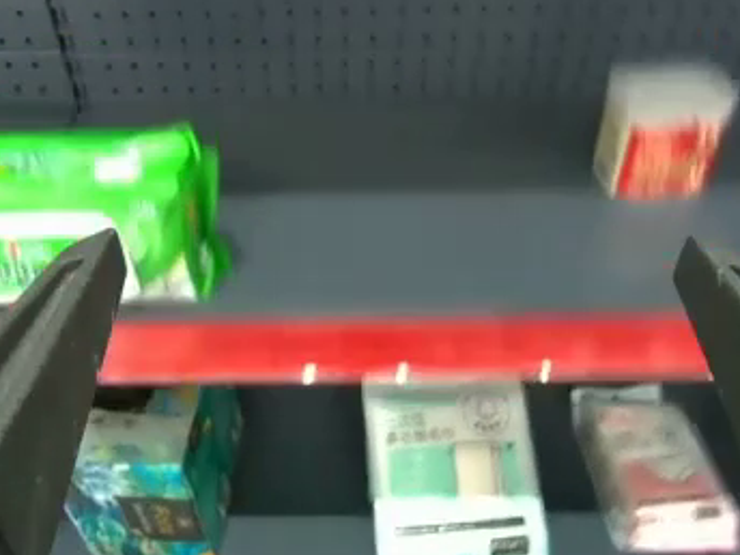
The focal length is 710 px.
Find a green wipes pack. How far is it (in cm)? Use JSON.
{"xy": [33, 214], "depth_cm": 39.8}
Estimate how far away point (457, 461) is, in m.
0.750
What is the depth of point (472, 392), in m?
0.762
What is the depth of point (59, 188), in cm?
39.6
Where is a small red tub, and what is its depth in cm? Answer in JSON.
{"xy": [665, 127], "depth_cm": 50.1}
